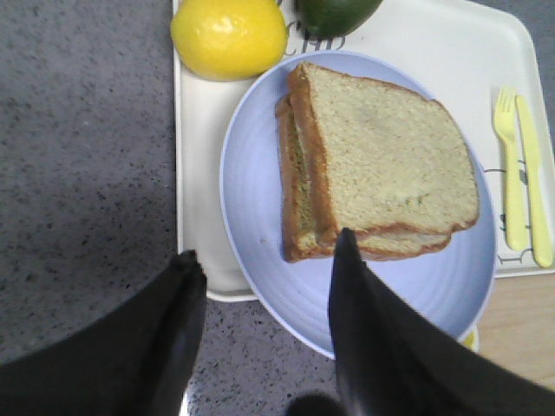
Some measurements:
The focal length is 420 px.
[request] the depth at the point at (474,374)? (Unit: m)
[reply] Approximately 0.067 meters.
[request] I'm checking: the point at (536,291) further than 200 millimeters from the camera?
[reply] Yes.
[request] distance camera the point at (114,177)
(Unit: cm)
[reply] Approximately 26.2 centimeters.
